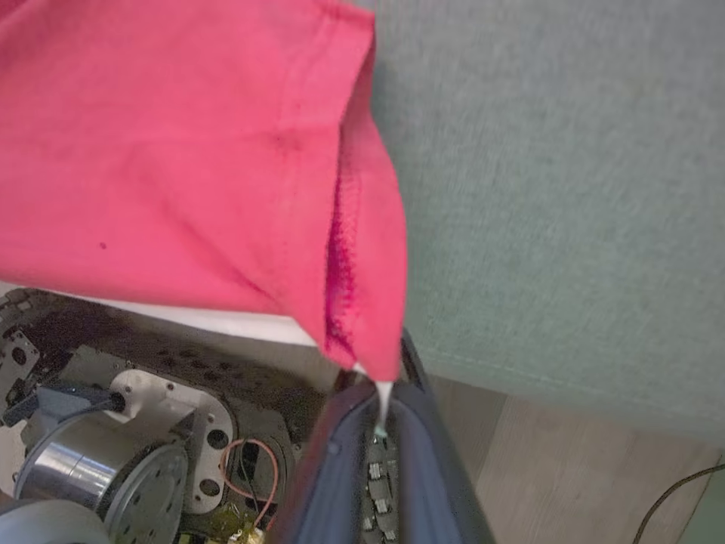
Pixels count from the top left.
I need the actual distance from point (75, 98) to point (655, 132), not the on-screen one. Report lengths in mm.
242 mm

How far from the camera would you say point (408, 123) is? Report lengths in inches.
6.0 in

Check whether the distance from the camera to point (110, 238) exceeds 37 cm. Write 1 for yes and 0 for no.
0

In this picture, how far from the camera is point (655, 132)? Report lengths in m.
0.128 m

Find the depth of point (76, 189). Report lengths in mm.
166 mm

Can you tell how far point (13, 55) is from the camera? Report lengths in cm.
17.8 cm

